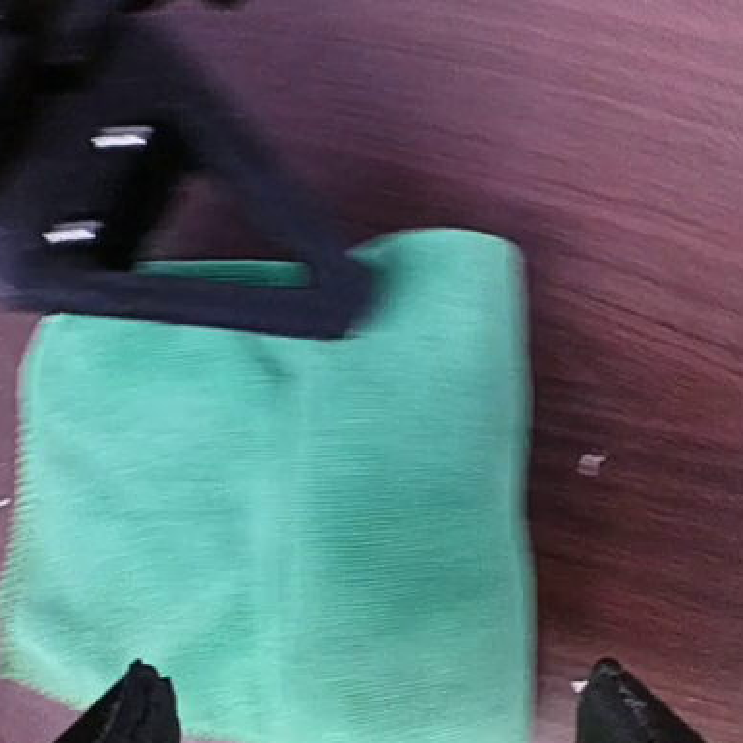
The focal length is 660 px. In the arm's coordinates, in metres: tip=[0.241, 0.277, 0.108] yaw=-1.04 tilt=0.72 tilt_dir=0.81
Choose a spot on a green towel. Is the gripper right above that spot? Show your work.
Green towel: pixel (373, 614)
Going straight down, the gripper lands at: (428, 641)
Offset right in the image ~ -0.013 m
Offset up in the image ~ 0.006 m
Image right, in the arm's axes = (cos(yaw), sin(yaw)) = (cos(-1.04), sin(-1.04)) = (0.506, -0.862)
Image up, in the arm's axes = (-sin(yaw), cos(yaw)) = (0.862, 0.506)
Move = offset right * image right + offset up * image up = -0.013 * (0.506, -0.862) + 0.006 * (0.862, 0.506) = (-0.001, 0.014) m
Goal = tip + move = (0.241, 0.277) + (-0.001, 0.014) = (0.240, 0.291) m
Distance to move = sqrt((-0.001)**2 + 0.014**2) = 0.014 m
Lined up (within 0.02 m)? 0.014 < 0.02, so yes
